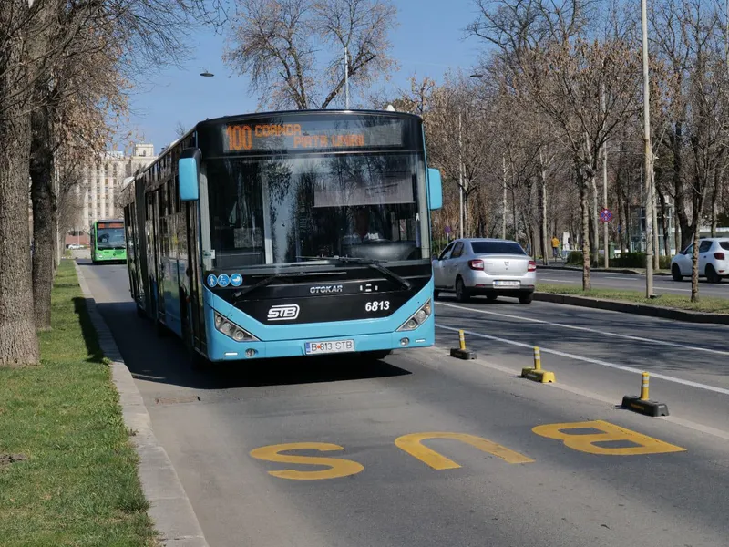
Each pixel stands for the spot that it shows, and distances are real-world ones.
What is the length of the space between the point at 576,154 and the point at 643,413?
18810 millimetres

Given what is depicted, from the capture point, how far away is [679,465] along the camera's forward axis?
23.4 ft

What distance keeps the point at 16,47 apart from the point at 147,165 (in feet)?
19.7

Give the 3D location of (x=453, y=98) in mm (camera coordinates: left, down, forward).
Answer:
(-4541, -8966, 52250)

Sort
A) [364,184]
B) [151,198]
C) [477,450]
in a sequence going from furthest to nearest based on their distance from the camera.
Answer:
[151,198], [364,184], [477,450]

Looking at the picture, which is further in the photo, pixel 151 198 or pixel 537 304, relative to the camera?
pixel 537 304

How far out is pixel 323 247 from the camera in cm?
1134

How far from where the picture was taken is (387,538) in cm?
560

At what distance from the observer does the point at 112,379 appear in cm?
1152

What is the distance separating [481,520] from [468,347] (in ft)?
31.1

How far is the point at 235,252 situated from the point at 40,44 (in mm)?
4063

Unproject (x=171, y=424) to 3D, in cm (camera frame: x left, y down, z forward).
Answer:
(178, 139, 944)

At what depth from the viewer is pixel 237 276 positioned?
11133 mm

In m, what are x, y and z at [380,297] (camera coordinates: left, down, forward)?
(-0.18, 0.27, 11.57)

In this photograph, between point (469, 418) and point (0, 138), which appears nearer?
point (469, 418)

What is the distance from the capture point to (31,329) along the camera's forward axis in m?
13.2

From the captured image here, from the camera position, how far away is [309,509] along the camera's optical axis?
6285mm

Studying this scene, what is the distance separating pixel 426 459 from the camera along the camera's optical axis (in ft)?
24.8

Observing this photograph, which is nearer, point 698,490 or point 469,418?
point 698,490

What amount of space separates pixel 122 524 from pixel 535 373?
6.78 meters

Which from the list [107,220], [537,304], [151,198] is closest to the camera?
[151,198]

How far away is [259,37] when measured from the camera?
47.6 metres

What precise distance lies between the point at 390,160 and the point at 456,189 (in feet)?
211
